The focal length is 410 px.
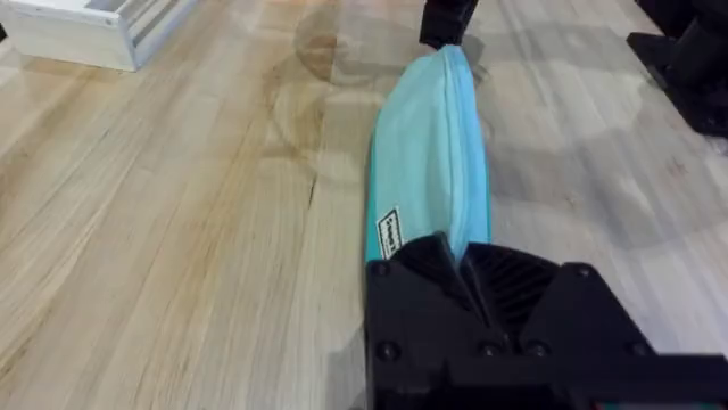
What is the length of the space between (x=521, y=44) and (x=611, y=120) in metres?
0.15

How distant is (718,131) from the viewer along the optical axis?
1.392 ft

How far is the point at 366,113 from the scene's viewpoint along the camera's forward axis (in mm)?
388

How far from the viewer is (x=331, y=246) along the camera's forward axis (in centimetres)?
28.8

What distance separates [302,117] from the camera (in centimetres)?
37.3

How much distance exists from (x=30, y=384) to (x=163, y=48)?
328 mm

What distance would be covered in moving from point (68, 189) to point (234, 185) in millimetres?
115

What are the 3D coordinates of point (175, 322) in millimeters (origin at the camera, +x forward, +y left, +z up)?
(243, 108, -66)

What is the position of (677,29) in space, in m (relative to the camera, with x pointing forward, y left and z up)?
(0.563, -0.430, 0.245)

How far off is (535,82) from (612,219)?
190 mm

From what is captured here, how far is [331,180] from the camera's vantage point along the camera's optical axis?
0.33m

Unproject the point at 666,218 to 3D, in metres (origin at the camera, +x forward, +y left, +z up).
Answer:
(0.341, -0.252, -0.007)

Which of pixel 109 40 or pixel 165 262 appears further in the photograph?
pixel 109 40

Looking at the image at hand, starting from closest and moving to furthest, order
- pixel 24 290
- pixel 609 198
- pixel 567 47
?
pixel 24 290
pixel 609 198
pixel 567 47

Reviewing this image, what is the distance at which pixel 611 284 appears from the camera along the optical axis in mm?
293

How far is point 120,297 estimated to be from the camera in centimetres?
24.9

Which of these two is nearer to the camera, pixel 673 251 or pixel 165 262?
pixel 165 262

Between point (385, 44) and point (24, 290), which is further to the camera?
point (385, 44)

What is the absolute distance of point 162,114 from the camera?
35.8 centimetres

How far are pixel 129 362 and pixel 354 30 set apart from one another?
409 mm

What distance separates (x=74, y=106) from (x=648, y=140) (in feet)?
1.74

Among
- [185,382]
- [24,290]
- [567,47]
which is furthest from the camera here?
[567,47]

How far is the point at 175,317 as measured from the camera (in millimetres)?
245
